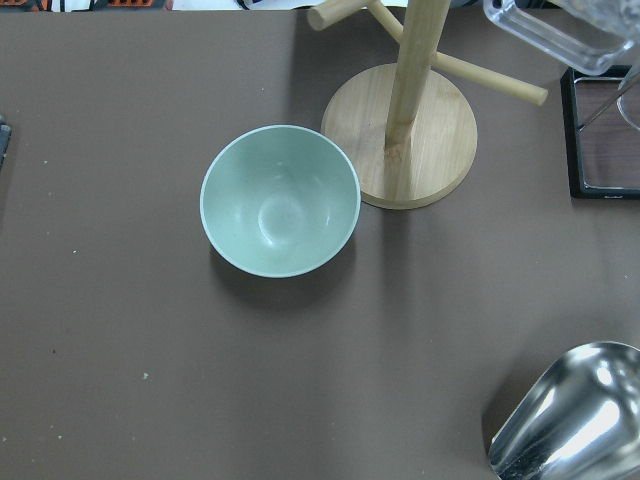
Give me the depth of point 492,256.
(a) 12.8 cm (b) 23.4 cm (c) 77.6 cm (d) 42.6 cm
(d) 42.6 cm

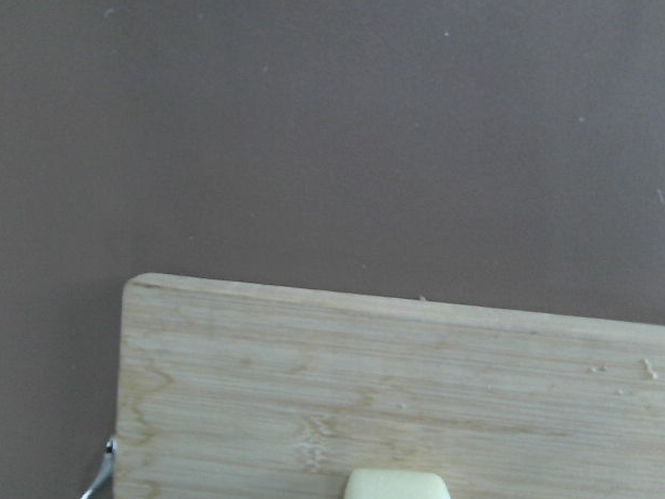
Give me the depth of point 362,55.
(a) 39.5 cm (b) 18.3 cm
(b) 18.3 cm

